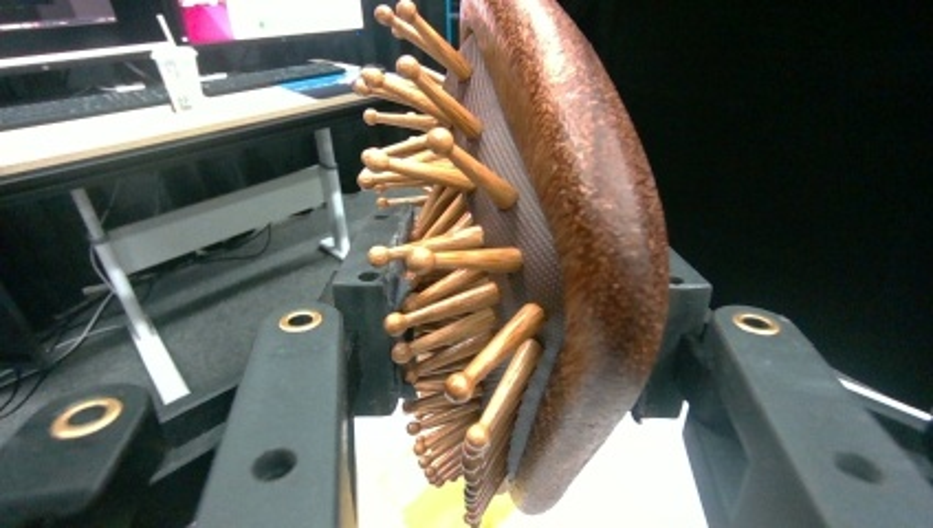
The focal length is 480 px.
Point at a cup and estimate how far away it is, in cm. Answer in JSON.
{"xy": [177, 58], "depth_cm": 105.7}
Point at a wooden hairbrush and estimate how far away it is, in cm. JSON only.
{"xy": [527, 324], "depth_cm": 7.6}
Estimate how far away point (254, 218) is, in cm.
165.8
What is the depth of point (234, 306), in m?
1.710
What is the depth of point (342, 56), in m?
1.831
